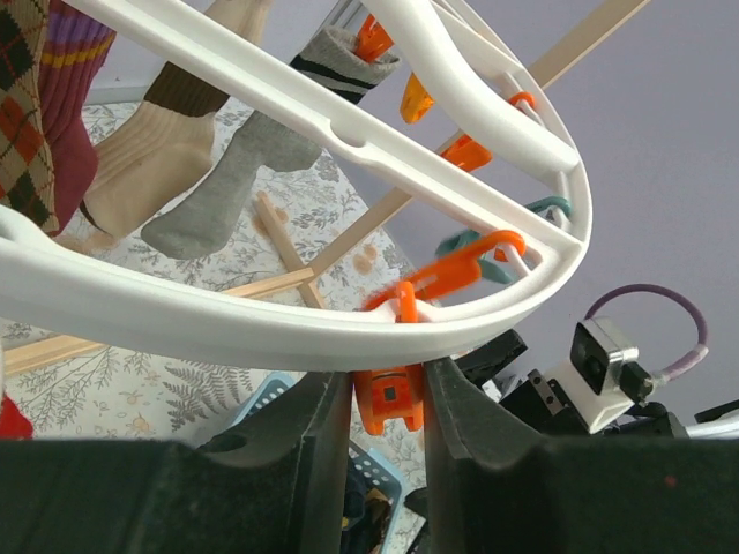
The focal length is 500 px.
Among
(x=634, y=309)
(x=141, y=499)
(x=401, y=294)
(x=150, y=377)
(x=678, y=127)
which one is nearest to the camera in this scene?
(x=141, y=499)

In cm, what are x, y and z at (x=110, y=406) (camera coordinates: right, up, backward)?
(-25.5, -12.8, -49.9)

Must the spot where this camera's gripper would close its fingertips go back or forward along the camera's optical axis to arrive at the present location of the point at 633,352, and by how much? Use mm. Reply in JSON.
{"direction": "forward", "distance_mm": 176}

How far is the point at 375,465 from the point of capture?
1.856 feet

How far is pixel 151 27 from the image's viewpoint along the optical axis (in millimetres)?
125

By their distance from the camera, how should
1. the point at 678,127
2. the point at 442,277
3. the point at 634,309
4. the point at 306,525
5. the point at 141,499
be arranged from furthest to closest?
the point at 634,309 → the point at 678,127 → the point at 442,277 → the point at 306,525 → the point at 141,499

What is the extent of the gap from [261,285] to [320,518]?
0.583m

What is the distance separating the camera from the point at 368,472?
573mm

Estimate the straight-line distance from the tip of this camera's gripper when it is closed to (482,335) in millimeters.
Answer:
35

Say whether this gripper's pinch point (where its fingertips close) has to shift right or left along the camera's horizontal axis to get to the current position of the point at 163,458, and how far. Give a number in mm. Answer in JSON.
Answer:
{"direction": "left", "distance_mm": 21}

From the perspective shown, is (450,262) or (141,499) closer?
(141,499)

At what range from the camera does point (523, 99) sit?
251 millimetres

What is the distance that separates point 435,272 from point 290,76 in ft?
0.222

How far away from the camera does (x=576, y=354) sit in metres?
0.347

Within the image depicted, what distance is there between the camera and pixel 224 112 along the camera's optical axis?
31.89 inches

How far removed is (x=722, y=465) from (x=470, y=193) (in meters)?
0.130

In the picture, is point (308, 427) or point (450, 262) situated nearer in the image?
point (308, 427)

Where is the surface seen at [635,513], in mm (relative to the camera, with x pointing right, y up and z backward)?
(17, -15, -30)

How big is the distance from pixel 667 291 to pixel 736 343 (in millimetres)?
142

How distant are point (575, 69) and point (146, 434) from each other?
0.735 metres

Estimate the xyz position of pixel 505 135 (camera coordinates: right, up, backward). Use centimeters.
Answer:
(5.8, 6.1, -21.0)

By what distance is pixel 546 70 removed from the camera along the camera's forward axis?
0.455 meters

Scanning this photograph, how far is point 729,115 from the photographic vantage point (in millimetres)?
632

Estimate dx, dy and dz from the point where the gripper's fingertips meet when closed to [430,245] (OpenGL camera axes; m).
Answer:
(0.111, 0.081, -0.802)

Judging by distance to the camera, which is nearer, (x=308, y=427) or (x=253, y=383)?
(x=308, y=427)

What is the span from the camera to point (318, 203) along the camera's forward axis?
84.7 centimetres

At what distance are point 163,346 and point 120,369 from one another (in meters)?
0.496
